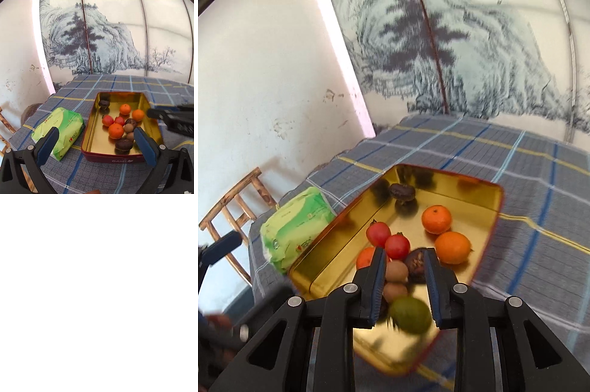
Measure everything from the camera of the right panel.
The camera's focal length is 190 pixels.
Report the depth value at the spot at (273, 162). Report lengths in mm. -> 792
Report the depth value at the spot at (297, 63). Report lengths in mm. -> 672
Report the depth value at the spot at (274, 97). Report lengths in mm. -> 676
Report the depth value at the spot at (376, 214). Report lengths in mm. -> 293
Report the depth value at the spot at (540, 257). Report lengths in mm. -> 164
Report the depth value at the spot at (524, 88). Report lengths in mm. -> 414
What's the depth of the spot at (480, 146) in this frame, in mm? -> 386
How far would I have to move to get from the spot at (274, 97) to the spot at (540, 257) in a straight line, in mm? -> 1079
